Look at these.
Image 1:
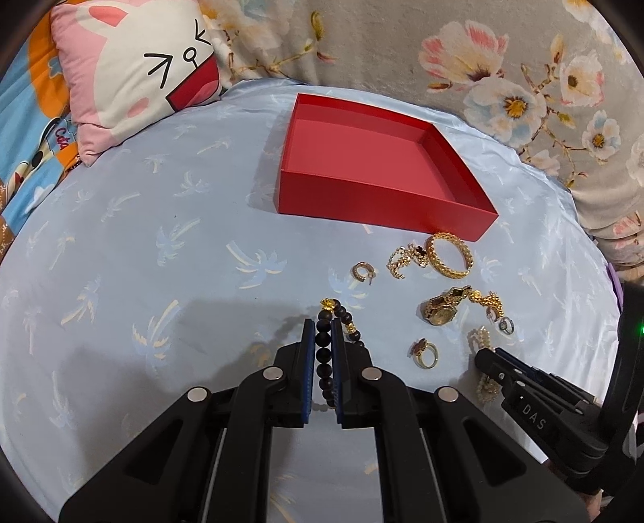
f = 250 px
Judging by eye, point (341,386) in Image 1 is 70 millimeters from the camera.
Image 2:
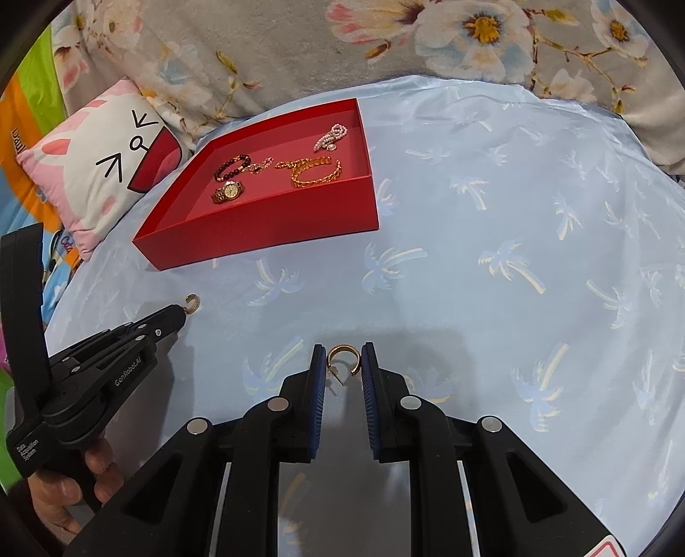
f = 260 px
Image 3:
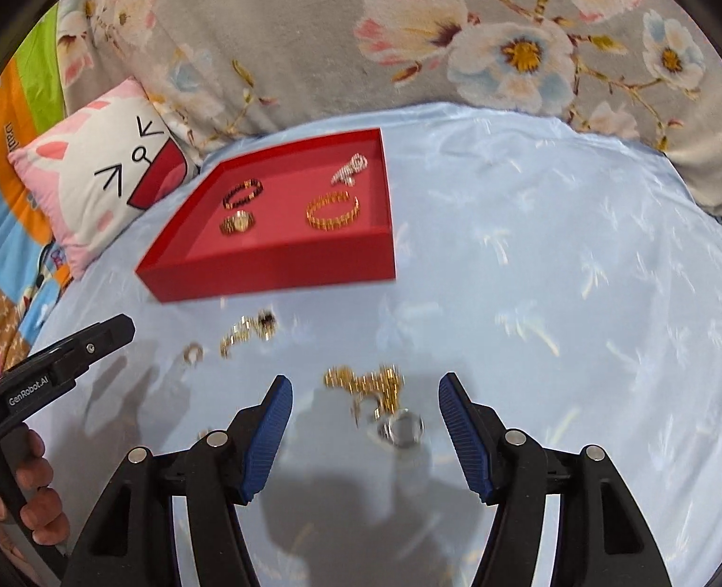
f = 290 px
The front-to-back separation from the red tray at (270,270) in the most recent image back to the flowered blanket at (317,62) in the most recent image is 162 millimeters.
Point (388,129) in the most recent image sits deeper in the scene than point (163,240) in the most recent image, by 158 millimeters.
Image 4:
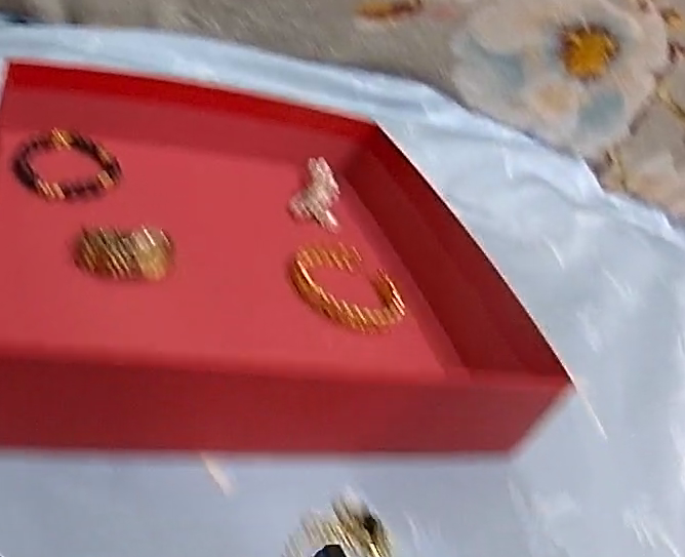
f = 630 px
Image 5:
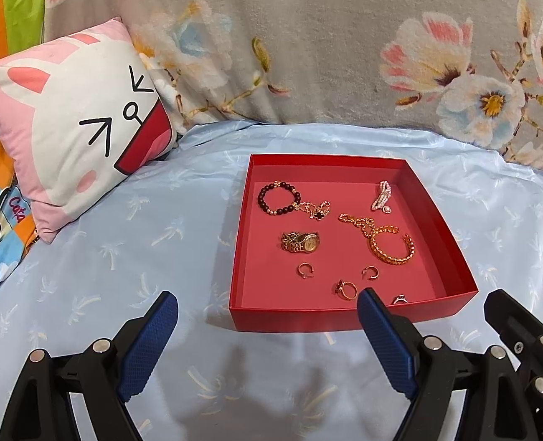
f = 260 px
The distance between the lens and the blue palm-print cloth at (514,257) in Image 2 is 164 millimeters.
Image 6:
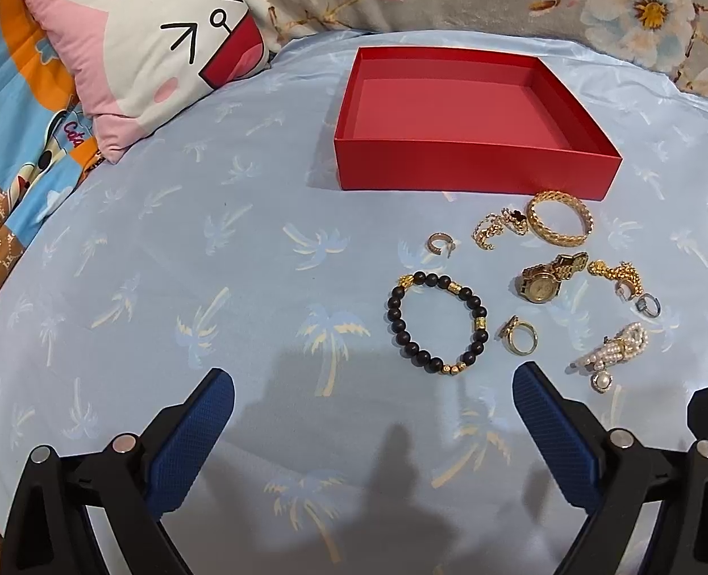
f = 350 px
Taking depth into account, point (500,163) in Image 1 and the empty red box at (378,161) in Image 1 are 322 millimeters apart.
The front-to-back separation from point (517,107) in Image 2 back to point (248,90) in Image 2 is 140 millimeters.
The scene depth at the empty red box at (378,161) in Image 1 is 324 millimeters.
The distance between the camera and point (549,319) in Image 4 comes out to 419 millimeters.
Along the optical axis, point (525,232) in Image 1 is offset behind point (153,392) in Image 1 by 195 millimeters.
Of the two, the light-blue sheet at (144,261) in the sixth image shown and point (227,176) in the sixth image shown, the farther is point (227,176) in the sixth image shown.
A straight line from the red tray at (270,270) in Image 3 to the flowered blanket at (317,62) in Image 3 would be 408 millimeters long.
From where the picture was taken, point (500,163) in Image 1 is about 400 millimeters away.
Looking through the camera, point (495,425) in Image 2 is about 62 millimeters away.
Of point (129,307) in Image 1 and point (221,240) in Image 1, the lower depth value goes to point (129,307) in Image 1.
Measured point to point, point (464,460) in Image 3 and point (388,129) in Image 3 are 466 millimeters apart.
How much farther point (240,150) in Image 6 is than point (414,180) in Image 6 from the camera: 69 millimeters.
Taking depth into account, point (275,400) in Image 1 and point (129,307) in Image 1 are 155 millimeters apart.
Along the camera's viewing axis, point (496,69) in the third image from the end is 573 millimeters out.
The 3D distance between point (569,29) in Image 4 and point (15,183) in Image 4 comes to 494 millimeters.
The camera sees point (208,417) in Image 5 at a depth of 161 millimeters.
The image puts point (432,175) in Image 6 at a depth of 258 millimeters.
